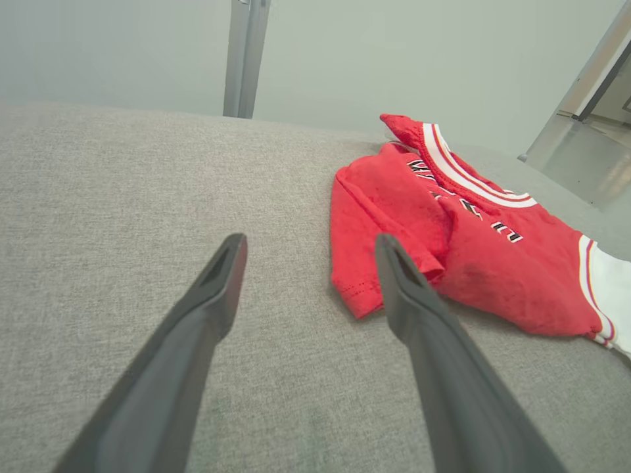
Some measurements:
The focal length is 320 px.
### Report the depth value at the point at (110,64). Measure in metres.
around 0.55 metres

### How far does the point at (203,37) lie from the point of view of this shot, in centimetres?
around 58 centimetres

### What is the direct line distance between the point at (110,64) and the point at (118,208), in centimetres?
around 51 centimetres

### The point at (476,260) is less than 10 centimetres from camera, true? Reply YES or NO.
NO

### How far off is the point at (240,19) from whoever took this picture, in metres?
around 0.58 metres

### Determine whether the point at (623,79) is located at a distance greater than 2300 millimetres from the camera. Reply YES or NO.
YES

